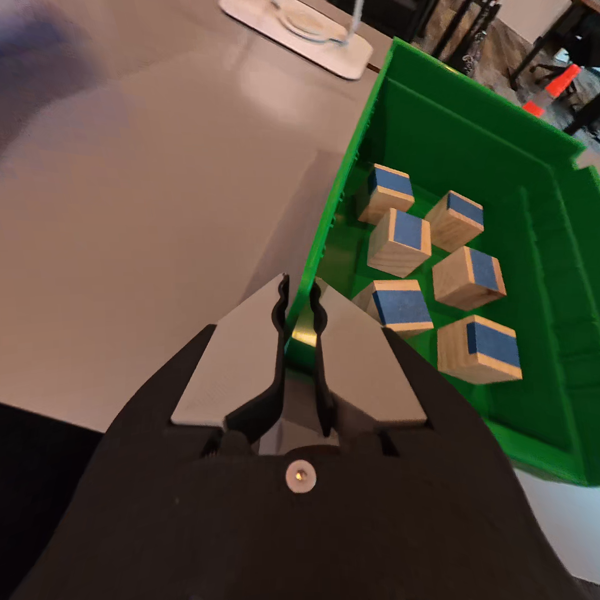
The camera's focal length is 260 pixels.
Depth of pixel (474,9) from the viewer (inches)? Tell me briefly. 156.6 in, roughly.
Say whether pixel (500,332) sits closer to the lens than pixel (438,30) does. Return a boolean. True
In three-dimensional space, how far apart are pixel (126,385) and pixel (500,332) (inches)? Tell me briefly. Close to 10.2 in.
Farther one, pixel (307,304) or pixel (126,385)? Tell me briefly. That would be pixel (307,304).
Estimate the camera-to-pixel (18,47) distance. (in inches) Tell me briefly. It's roughly 9.2 in from the lens.
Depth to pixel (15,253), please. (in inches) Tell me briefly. The depth is 6.4 in.
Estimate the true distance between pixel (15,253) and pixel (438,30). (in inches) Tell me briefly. roughly 189.7 in
